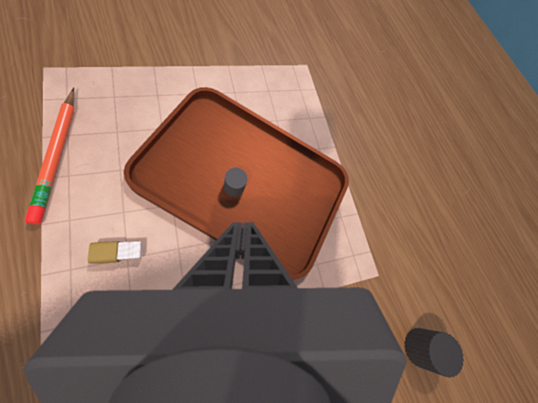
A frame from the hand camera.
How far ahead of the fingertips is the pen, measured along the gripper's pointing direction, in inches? 3 inches
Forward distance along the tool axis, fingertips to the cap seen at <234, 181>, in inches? 3 inches
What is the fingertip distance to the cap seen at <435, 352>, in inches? 8 inches
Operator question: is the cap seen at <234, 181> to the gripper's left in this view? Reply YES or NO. YES
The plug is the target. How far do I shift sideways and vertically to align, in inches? left by 4 inches, down by 2 inches
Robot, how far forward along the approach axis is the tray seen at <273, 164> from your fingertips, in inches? 5 inches
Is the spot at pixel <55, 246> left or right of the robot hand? left
